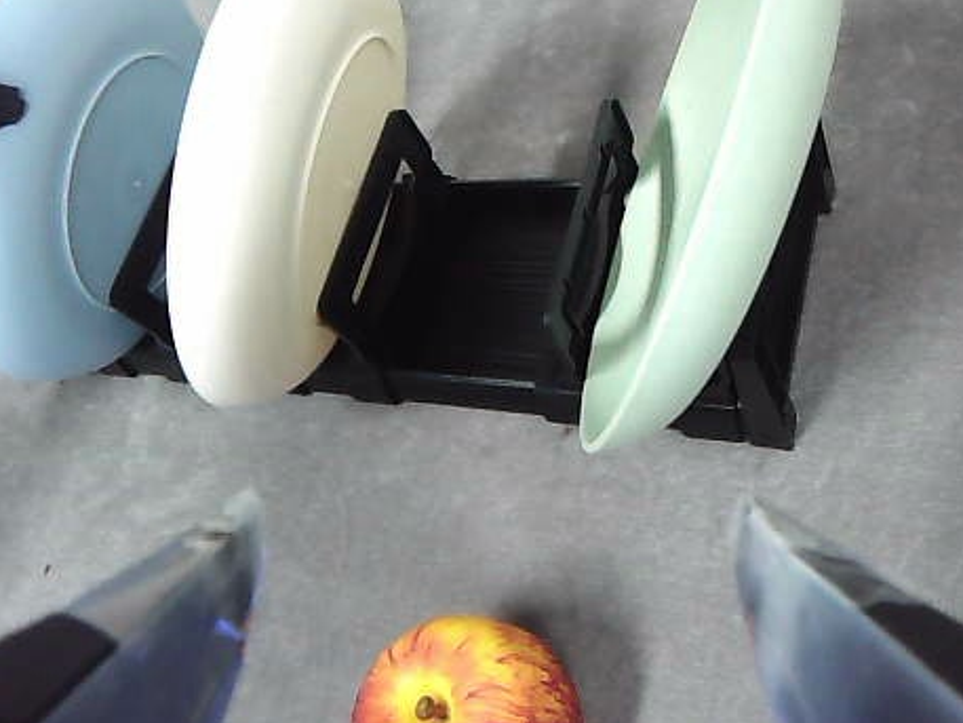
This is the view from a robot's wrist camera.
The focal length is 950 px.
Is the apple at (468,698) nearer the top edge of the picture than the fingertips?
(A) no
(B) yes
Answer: A
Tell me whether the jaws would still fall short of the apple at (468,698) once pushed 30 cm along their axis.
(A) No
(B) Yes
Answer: A
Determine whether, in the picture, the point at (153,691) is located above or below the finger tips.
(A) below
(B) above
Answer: A
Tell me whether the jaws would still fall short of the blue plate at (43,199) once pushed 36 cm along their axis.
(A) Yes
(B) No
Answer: B
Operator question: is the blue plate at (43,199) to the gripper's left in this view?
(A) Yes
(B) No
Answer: A
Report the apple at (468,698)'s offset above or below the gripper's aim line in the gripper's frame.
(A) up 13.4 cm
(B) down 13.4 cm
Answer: B
